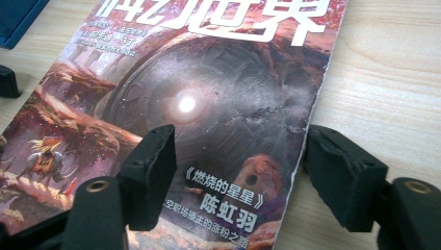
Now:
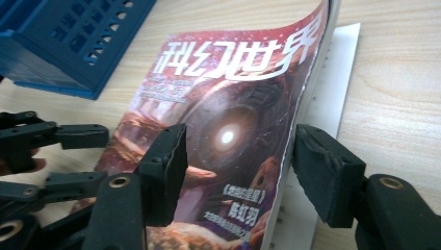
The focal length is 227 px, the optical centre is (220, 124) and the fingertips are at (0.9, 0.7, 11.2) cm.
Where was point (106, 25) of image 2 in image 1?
out of view
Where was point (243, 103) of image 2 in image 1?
[209, 64]
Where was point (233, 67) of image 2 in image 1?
[199, 17]
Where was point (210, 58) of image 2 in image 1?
[171, 4]
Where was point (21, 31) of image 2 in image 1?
out of view
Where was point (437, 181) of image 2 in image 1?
[416, 155]
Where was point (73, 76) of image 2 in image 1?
out of view
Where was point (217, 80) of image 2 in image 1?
[178, 32]
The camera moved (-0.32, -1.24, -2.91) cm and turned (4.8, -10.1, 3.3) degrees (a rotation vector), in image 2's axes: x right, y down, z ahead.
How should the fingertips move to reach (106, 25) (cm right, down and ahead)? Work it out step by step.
In image 1: out of view, so can't triangulate
Estimated depth: about 26.4 cm
Right of the camera: about -13.3 cm
Down from the camera: about -11.7 cm
Offset = (right, down, depth) - fingertips = (-13.3, -11.7, 26.4) - (0.9, 0.7, 11.2) = (-14.2, -12.4, 15.2) cm
Between the fingers? no
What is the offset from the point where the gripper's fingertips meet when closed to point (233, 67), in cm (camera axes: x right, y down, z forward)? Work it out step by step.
In image 1: (199, 17)
Lens distortion: small
With the camera's turn undone = (199, 17) rotated by (-4.8, 10.1, -3.3) degrees = (234, 40)
Shift in y = 40 - 67 = -27 px
Pixels from centre = 40 - 124 = -84 px
Depth = (focal length * move down - pixels from centre * move ahead) / shift = (227 * (-1.24) - (-84) * (-2.91)) / (-27) = (-281.48 - 244.44) / (-27) = -525.92 / (-27) = 19.5 cm
Right of the camera = (x - centre x) * depth / focal length = (233 - 220) * 19.5 / 227 = 1.1 cm
Down from the camera = (y - centre y) * depth / focal length = (67 - 124) * 19.5 / 227 = -4.9 cm
Offset = (right, down, depth) - fingertips = (1.1, -4.9, 19.5) - (0.9, 0.7, 11.2) = (0.2, -5.6, 8.3) cm
Between the fingers? no
